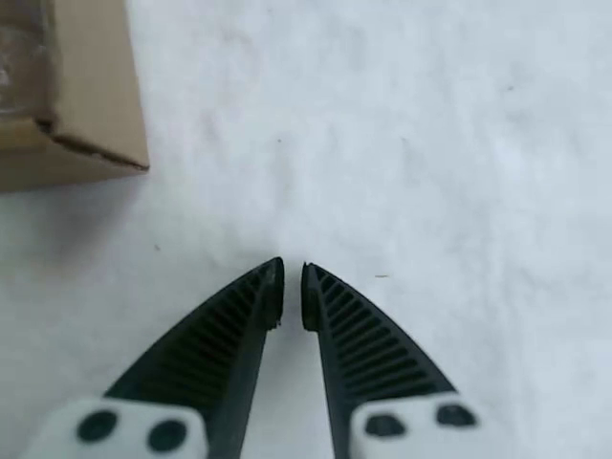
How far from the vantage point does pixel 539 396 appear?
17.3cm

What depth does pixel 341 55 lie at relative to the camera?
169 millimetres

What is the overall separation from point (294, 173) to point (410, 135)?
0.05m

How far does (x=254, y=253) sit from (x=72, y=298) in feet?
0.22

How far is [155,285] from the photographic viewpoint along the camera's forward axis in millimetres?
161

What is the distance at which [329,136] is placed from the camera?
0.553 ft

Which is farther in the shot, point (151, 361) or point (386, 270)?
point (386, 270)

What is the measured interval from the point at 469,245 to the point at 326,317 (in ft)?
0.28

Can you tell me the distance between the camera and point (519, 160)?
0.17 metres

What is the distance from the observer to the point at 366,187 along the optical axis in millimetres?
169

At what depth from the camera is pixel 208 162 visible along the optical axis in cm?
16.4

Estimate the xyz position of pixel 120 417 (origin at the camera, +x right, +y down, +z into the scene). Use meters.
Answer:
(-0.034, 0.033, 0.075)

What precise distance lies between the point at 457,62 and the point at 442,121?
2.5cm

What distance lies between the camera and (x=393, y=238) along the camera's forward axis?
0.557 ft

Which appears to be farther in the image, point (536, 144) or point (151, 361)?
point (536, 144)

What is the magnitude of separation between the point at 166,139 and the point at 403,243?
0.325 feet

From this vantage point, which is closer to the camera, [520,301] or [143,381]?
[143,381]

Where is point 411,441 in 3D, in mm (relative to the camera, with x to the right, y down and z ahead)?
(16, 36, 74)

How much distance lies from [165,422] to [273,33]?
14.3 centimetres

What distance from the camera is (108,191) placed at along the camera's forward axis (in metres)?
0.16

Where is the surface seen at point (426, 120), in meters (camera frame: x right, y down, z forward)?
(0.044, -0.043, 0.172)
